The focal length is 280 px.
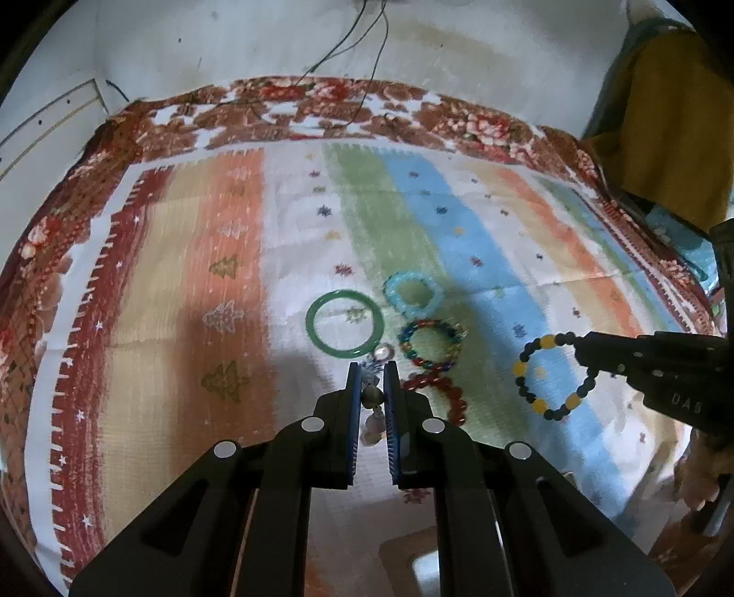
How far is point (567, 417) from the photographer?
9.64 inches

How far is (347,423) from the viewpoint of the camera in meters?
0.082

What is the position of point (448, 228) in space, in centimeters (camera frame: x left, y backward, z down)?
(-11.7, -40.8, -11.4)

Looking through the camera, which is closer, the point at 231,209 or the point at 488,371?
the point at 488,371

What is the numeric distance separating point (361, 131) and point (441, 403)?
62.6cm

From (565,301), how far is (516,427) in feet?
0.791

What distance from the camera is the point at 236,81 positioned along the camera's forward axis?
61.6 centimetres

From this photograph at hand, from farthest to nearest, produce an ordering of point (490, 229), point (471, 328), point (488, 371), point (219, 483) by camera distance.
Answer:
point (490, 229)
point (471, 328)
point (488, 371)
point (219, 483)

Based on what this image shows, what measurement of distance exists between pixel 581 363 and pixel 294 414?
0.720ft

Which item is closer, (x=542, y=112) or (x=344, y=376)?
(x=344, y=376)

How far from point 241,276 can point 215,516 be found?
276mm

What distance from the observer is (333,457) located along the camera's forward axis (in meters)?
0.070

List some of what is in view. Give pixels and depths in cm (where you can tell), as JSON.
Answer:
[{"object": "multicoloured beaded bracelet", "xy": [452, 329]}, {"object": "green bangle", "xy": [317, 331]}, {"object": "light blue beaded bracelet", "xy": [390, 286]}, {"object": "striped cloth", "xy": [482, 239], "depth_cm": 40.9}, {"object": "pale beaded bracelet", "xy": [373, 404]}, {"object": "red beaded bracelet", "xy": [458, 404]}]

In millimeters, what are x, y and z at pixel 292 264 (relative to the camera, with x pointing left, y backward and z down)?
(89, -306, -44)

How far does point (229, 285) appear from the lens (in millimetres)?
272

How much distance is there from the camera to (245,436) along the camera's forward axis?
0.189 metres

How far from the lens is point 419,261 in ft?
1.148

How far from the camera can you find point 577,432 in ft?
0.768
